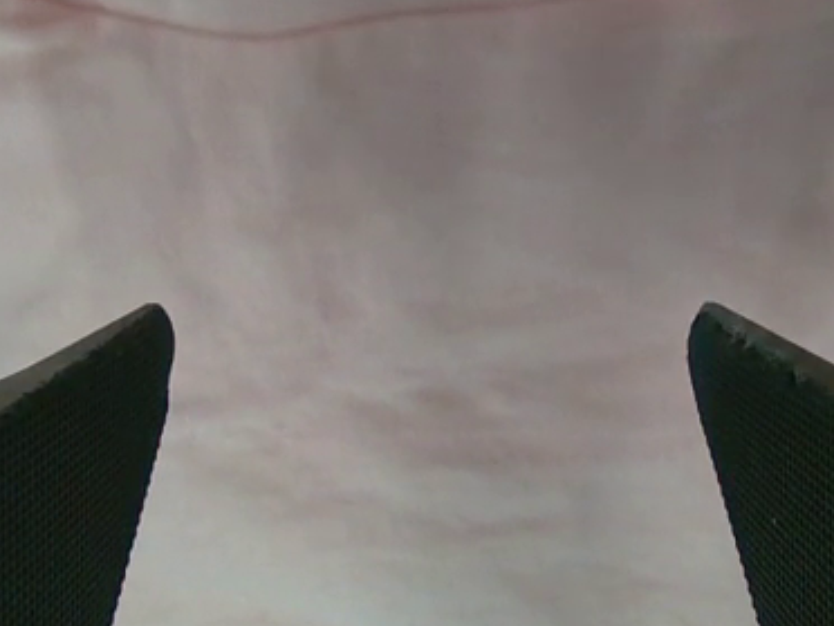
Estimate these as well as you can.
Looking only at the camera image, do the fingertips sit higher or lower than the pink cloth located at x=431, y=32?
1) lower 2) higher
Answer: 1) lower
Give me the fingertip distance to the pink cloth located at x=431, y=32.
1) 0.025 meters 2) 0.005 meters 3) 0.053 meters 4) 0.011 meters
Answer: 3) 0.053 meters
